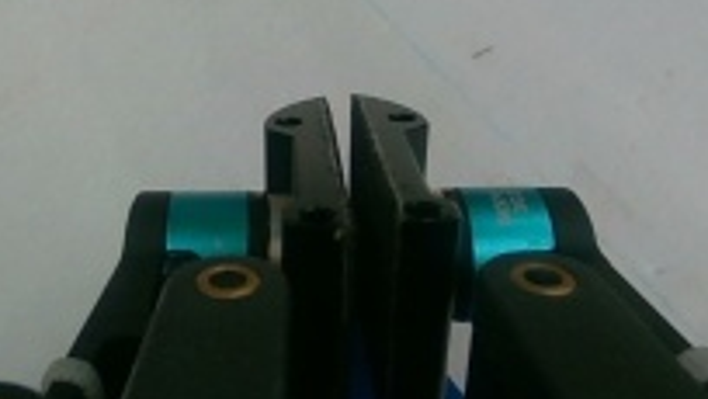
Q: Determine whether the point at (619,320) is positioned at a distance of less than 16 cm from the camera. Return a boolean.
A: true
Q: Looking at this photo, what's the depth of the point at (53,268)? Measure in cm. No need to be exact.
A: 16 cm, roughly.
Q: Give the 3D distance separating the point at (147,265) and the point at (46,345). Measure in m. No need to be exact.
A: They're about 0.08 m apart.
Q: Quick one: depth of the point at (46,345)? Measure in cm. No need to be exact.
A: 16 cm, roughly.
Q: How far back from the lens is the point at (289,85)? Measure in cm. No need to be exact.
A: 19 cm or so.
